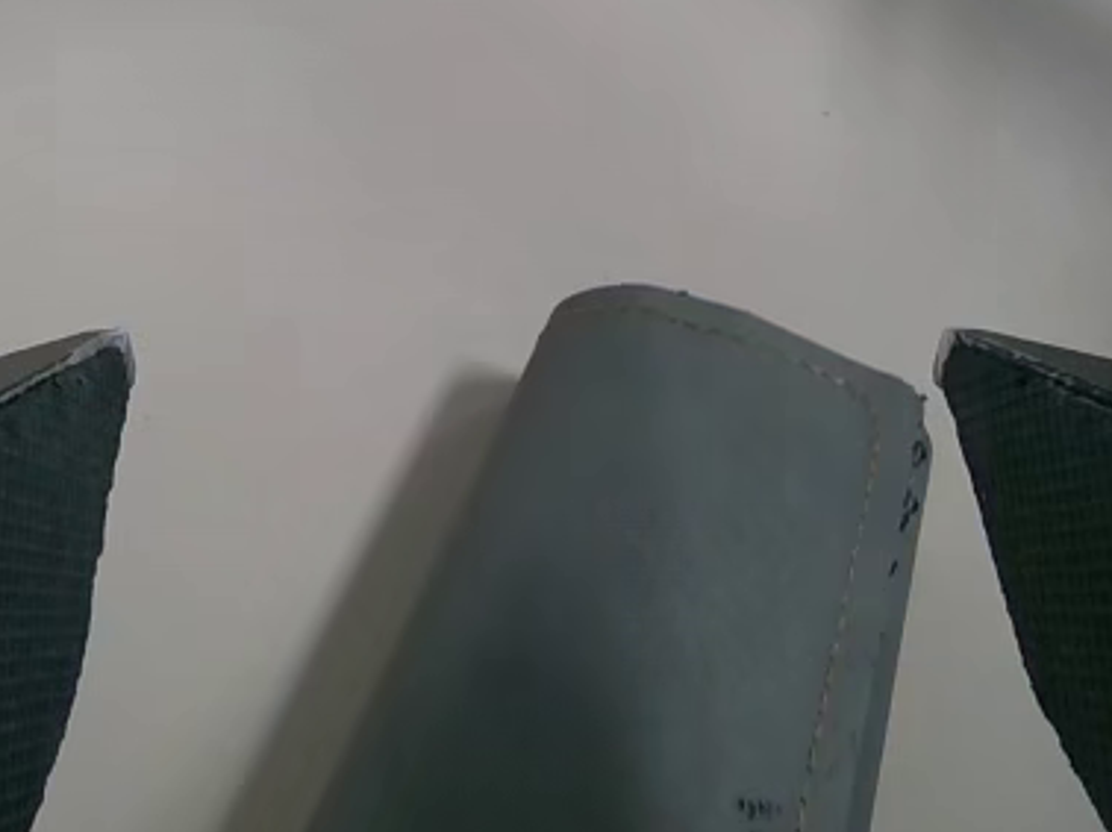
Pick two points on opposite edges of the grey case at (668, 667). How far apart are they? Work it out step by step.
Actual span ≈ 5.8 cm
Edges: (408, 623), (890, 705)
Span in pixels = sqrt((890 - 408)^2 + (705 - 623)^2) = 489 px
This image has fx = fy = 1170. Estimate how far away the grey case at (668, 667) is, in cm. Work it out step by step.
Depth = focal length * actual span / span in pixels = 1170 * 5.8 / 489 = 13.9 cm
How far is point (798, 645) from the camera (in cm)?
13.7
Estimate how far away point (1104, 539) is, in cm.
7.7
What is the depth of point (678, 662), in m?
0.134
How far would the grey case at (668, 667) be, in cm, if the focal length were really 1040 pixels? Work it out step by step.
Depth = focal length * actual span / span in pixels = 1040 * 5.8 / 489 = 12.3 cm
